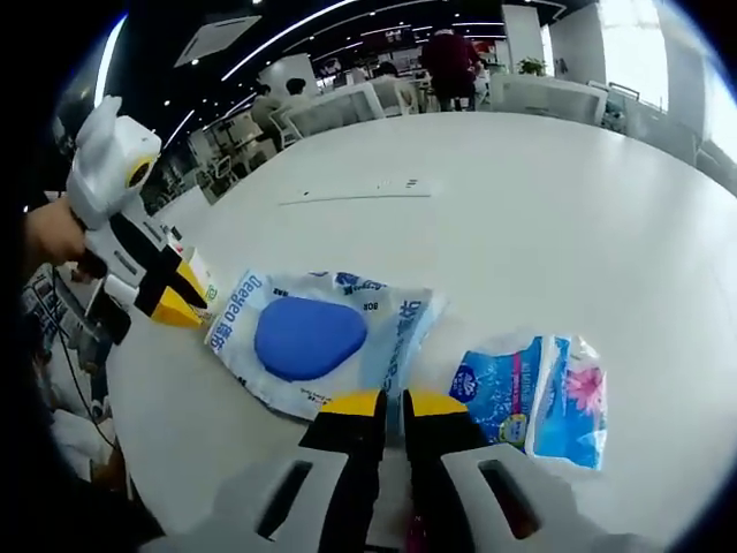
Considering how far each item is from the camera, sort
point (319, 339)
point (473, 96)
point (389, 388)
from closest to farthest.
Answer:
point (389, 388)
point (319, 339)
point (473, 96)

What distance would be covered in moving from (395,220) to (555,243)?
19.2 cm

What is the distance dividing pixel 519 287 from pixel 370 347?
13.8cm

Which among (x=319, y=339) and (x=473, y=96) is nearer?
(x=319, y=339)

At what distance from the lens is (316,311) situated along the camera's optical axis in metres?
0.209

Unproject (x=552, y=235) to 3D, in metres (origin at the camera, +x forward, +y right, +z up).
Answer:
(0.222, 0.179, 0.051)

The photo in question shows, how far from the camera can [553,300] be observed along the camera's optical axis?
176mm

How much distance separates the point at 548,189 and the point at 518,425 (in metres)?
0.316

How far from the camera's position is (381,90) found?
1.729 meters

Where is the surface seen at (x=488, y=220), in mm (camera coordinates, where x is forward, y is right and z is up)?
(259, 115, 71)

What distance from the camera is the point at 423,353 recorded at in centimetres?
17.9

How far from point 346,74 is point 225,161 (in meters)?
2.586

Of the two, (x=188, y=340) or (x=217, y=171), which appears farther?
(x=217, y=171)

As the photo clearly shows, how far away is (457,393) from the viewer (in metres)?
0.132

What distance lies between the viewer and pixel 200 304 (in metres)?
0.187

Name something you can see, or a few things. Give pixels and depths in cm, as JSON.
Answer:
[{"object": "blue tissue pack", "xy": [536, 398], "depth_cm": 10.2}, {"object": "long white power strip", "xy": [357, 190], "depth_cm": 38.5}, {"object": "white wipes packet", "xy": [311, 340], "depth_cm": 19.0}, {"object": "round white table", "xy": [553, 207], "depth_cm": 25.0}]

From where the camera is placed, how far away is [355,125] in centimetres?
85.2

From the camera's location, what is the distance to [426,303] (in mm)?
184
